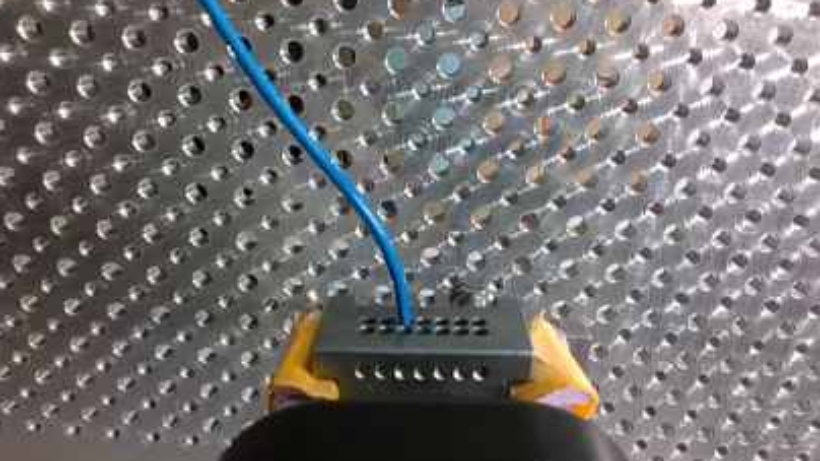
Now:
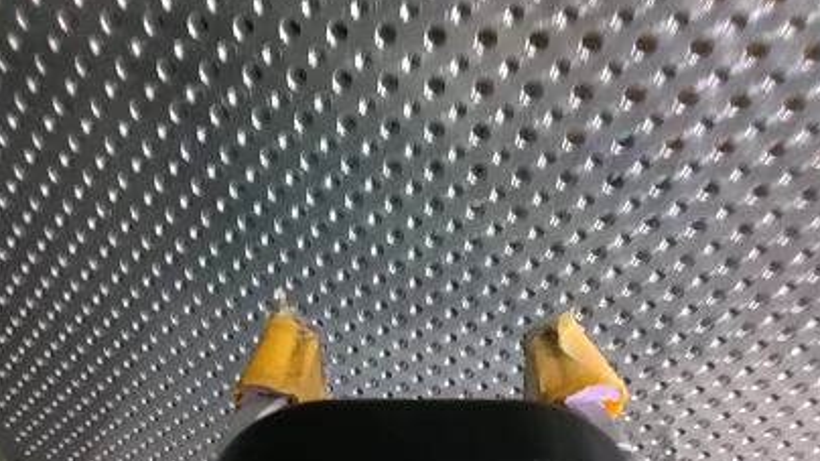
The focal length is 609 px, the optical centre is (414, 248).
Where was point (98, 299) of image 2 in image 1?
out of view
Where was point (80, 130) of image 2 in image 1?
out of view
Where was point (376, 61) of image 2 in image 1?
out of view
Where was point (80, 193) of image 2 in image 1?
out of view
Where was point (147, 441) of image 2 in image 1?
out of view
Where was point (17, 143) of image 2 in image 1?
out of view
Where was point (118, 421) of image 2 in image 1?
out of view
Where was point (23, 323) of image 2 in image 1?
out of view
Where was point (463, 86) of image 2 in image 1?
out of view
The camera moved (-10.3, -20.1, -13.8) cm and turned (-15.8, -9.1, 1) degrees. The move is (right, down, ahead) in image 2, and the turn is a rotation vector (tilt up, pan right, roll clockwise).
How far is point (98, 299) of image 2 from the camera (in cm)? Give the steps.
Same point in image 1: out of view, so can't triangulate
Estimated depth: about 38.4 cm
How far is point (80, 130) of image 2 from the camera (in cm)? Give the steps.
Same point in image 1: out of view, so can't triangulate
Estimated depth: about 30.1 cm
